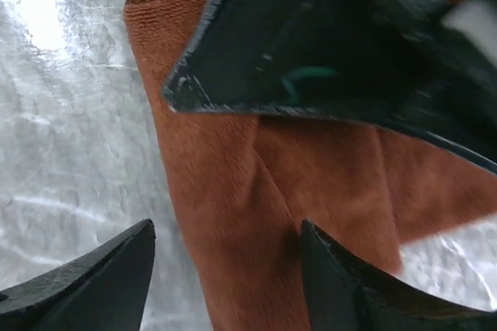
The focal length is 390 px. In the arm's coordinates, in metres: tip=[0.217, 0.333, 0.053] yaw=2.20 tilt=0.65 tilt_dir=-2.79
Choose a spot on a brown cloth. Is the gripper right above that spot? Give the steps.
Brown cloth: at (247, 175)
Going straight down, the gripper lands at: (225, 230)
Offset right in the picture ≈ 0.010 m
Offset up in the picture ≈ 0.020 m
Picture right, in the arm's axes = (cos(yaw), sin(yaw)) = (cos(2.20), sin(2.20)) = (-0.589, 0.808)
Picture up, in the arm's axes = (-sin(yaw), cos(yaw)) = (-0.808, -0.589)
Move = offset right × picture right + offset up × picture up = 0.010 × (-0.589, 0.808) + 0.020 × (-0.808, -0.589) = (-0.022, -0.004) m
Target = tip + move = (0.217, 0.333) + (-0.022, -0.004) = (0.195, 0.329) m
Distance to move = √((-0.022)² + (-0.004)²) = 0.022 m
Lined up (within 0.02 m)? 0.022 ≥ 0.02, so no
